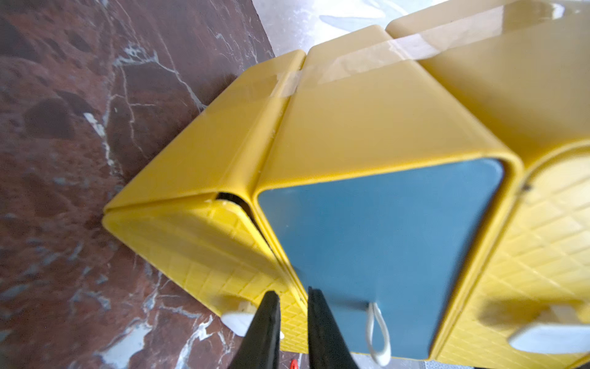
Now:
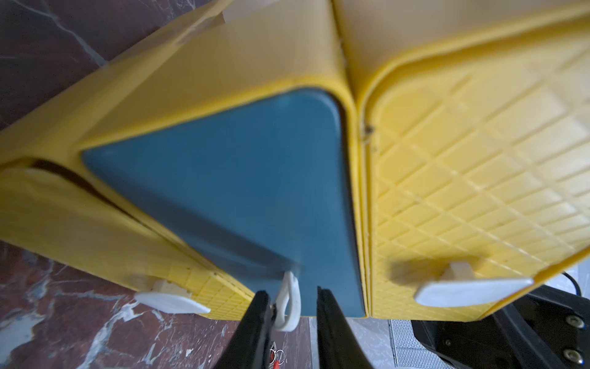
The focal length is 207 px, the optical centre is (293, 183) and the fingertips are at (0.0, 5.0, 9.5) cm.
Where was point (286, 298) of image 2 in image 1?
[371, 328]
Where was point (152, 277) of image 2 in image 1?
[240, 298]
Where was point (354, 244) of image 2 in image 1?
[454, 280]
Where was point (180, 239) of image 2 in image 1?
[290, 264]
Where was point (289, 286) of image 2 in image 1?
[375, 318]
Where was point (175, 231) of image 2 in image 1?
[290, 257]
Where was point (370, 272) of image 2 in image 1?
[461, 309]
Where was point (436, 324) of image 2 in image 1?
out of view
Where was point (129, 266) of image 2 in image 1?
[226, 286]
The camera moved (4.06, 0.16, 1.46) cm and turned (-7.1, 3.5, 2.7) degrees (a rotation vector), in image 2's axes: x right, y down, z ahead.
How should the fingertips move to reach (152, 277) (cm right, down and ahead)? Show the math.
Same point in image 1: (240, 298)
Lens distortion: small
Without the rotation = (240, 298) rotated by (7.1, -3.5, -2.7) degrees = (235, 270)
Shift in x = 235 − 152 = 83 px
Pixels from centre = 235 − 293 = -58 px
Depth = (focal length × move right − pixels from centre × move ahead) ÷ shift = (207 × 4.06 − (-58) × 1.46) ÷ 83 = (840.42 − (-84.68)) ÷ 83 = 925.1 ÷ 83 = 11.1 cm
Right of the camera ≈ -7.6 cm
Down from the camera ≈ 4.7 cm
Offset = (right, down, depth) − fingertips = (-7.6, 4.7, 11.1) − (0.0, 5.0, 9.5) = (-7.6, -0.3, 1.6) cm
Would closing now pinch that exact spot? no
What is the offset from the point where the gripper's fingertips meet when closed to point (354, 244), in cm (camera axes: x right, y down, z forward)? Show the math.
Same point in image 1: (454, 280)
Lens distortion: small
Without the rotation = (454, 280) rotated by (7.1, -3.5, -2.7) degrees = (431, 240)
Shift in x = 431 − 354 = 77 px
Pixels from centre = 431 − 293 = 138 px
Depth = (focal length × move right − pixels from centre × move ahead) ÷ shift = (207 × 4.06 − 138 × 1.46) ÷ 77 = (840.42 − 201.48) ÷ 77 = 638.94 ÷ 77 = 8.3 cm
Right of the camera ≈ 2.4 cm
Down from the camera ≈ 2.3 cm
Offset = (right, down, depth) − fingertips = (2.4, 2.3, 8.3) − (0.0, 5.0, 9.5) = (2.4, -2.7, -1.2) cm
Would closing now pinch that exact spot? no
